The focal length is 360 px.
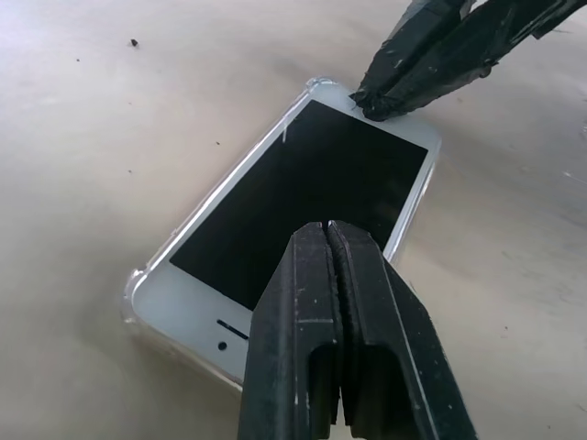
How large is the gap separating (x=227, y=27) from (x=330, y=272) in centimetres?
14.2

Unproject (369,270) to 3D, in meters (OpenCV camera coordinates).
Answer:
(0.014, 0.009, 0.068)

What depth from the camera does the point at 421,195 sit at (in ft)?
0.411

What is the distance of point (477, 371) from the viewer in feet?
0.303

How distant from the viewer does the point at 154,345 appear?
0.087m

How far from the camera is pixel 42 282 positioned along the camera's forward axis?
91mm

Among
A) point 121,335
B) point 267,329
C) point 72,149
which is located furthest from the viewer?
point 72,149

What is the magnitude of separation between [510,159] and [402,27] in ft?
0.228

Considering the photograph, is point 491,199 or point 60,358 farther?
point 491,199

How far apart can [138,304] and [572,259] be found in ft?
0.450

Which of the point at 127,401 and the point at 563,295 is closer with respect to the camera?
the point at 127,401

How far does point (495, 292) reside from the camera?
0.356ft

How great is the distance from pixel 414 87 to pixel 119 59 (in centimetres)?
11.3

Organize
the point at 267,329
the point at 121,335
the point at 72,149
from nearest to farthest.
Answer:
the point at 267,329 → the point at 121,335 → the point at 72,149

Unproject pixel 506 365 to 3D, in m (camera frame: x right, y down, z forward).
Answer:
(0.057, 0.038, 0.095)

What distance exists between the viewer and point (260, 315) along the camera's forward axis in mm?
70

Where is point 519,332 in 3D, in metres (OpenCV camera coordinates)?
(0.064, 0.032, 0.102)

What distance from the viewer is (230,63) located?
152 millimetres

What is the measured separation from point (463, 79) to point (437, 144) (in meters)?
0.029

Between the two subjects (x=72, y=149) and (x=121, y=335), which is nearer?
(x=121, y=335)

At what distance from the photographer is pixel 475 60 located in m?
0.110

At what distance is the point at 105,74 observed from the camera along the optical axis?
13.6cm
